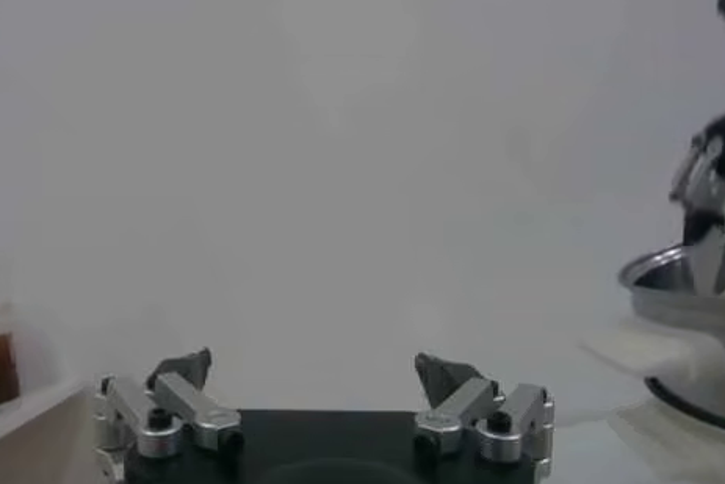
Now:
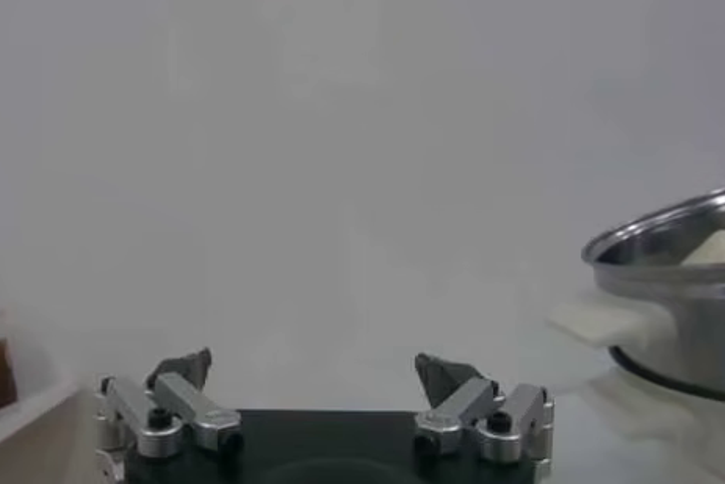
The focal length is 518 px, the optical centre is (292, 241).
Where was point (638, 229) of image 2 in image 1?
[677, 254]
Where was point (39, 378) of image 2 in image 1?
[43, 375]
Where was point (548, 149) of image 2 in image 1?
[577, 168]
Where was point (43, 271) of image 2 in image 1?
[53, 266]
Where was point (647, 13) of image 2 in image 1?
[686, 32]
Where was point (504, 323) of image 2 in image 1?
[523, 344]
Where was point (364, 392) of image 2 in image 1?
[373, 407]
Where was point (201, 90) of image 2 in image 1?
[223, 90]
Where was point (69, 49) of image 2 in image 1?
[93, 42]
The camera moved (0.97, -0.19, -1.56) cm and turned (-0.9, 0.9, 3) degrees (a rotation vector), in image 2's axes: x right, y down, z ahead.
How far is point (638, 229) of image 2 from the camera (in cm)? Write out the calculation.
In image 1: (677, 254)
Lens distortion: small
Without the rotation = (677, 254) rotated by (0.9, -0.9, -3) degrees = (664, 226)
Parallax in x = 664 − 638 = 26 px
Pixels from centre = 664 − 292 = 372 px
Depth = (focal length × move right − pixels from centre × move ahead) / parallax = (518 × 0.97 − 372 × (-1.56)) / 26 = (502.46 − (-580.32)) / 26 = 1082.78 / 26 = 41.6 cm
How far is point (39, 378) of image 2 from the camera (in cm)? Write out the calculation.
In image 1: (43, 375)
Lens distortion: small
Without the rotation = (43, 375) rotated by (0.9, -0.9, -3) degrees = (41, 380)
Parallax in x = 41 − 39 = 2 px, too small to triangulate
Estimated depth ≈ 73.0 cm
